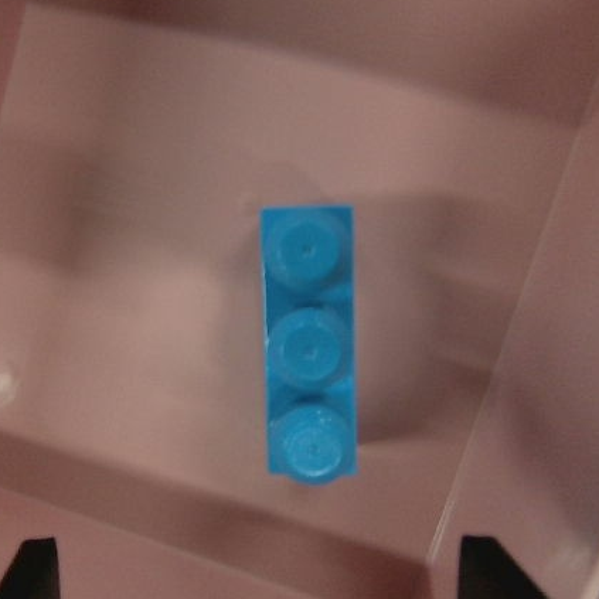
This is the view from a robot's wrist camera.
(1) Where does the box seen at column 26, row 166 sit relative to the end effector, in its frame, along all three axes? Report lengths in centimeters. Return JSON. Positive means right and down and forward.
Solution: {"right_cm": -9.1, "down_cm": -10.4, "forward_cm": 12.8}
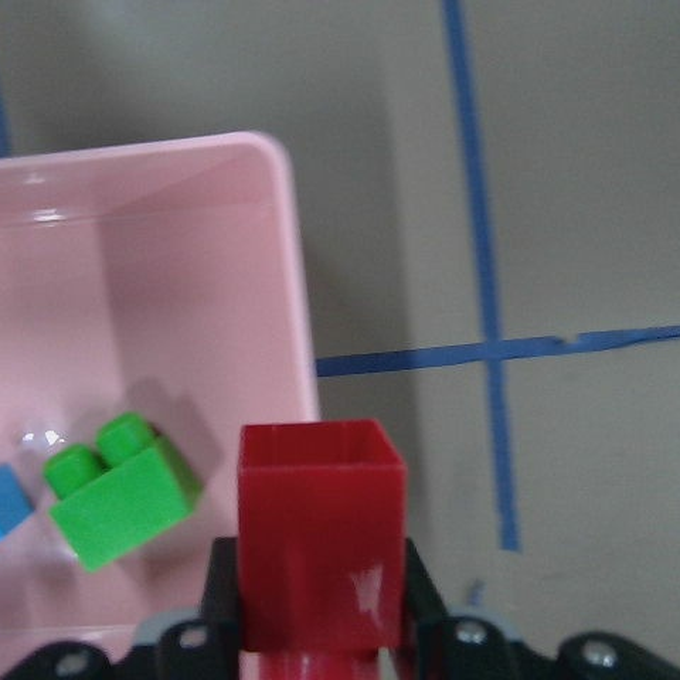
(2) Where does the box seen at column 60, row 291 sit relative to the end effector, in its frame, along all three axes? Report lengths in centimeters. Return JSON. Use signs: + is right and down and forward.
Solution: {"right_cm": -11.3, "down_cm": -6.3, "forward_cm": 17.3}
